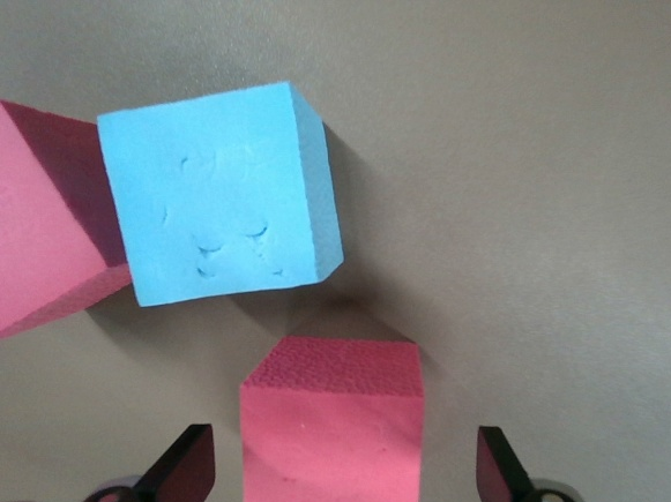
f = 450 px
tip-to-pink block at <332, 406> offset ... 0.003 metres to the left, then 0.024 metres up, then 0.020 metres back
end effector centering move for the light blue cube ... 0.035 metres to the left, then 0.093 metres up
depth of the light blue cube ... 0.135 metres
